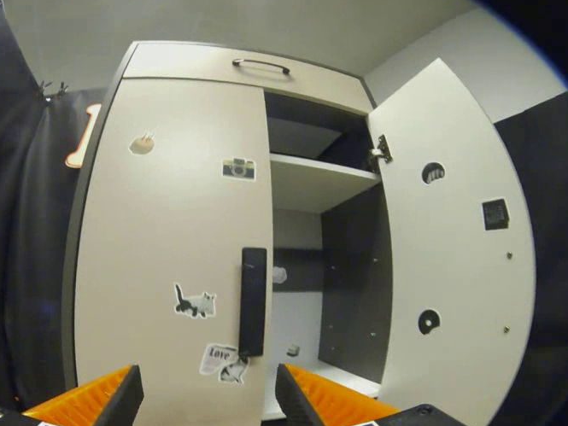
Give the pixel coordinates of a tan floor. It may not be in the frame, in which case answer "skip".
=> skip
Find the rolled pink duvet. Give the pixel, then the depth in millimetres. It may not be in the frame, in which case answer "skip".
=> skip
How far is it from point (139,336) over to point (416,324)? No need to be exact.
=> 401 mm.
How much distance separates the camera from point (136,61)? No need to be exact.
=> 380 mm.
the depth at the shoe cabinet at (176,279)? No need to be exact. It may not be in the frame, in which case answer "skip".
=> 293 mm.
